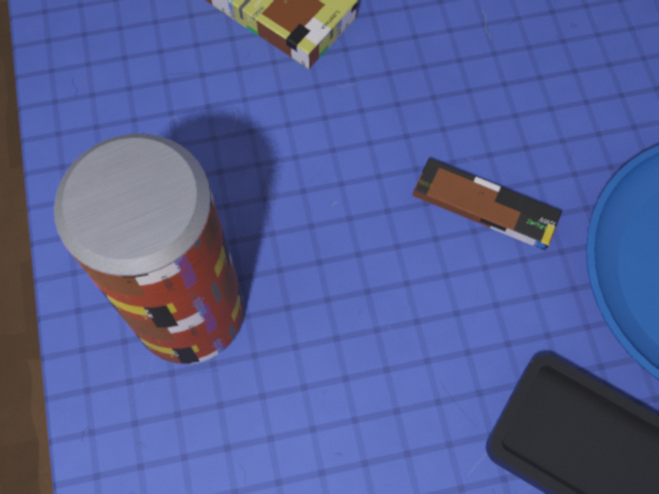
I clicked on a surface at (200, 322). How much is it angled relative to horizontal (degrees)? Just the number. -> 90
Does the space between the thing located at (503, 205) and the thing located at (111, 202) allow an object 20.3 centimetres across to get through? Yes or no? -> No.
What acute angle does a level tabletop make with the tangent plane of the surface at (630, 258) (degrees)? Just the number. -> 0
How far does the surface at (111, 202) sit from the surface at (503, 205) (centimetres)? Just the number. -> 21.1
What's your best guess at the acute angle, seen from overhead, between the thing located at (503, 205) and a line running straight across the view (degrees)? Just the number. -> 25
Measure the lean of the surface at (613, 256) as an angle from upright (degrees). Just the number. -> 69
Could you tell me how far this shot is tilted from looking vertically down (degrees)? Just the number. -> 21
